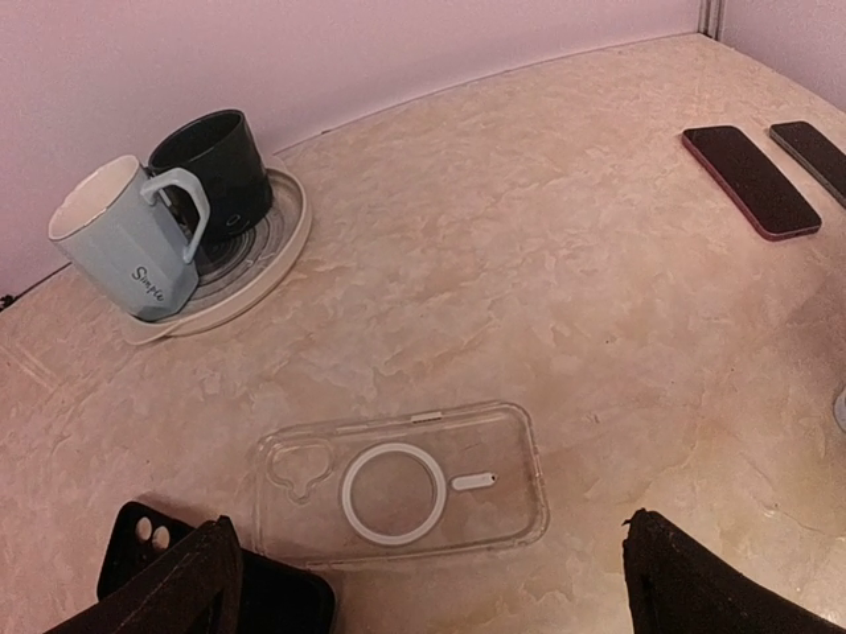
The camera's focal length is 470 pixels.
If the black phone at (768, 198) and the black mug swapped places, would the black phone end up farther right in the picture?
No.
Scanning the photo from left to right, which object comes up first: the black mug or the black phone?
The black mug.
